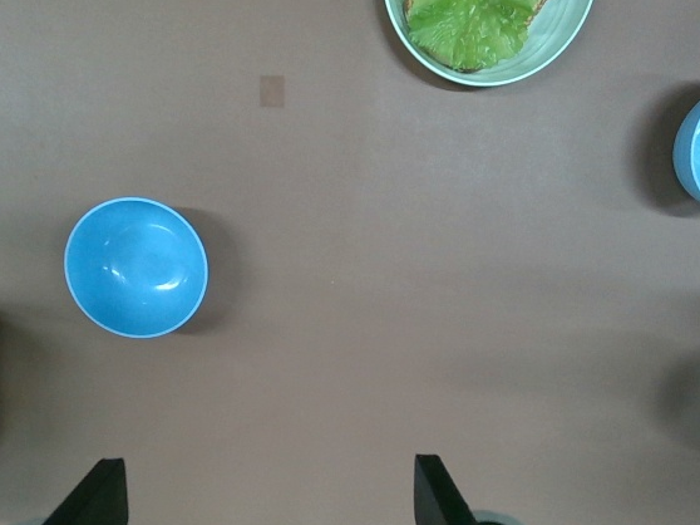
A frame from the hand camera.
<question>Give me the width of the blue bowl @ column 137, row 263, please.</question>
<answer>13.4 centimetres</answer>
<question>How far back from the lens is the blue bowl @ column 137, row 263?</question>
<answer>50.2 centimetres</answer>
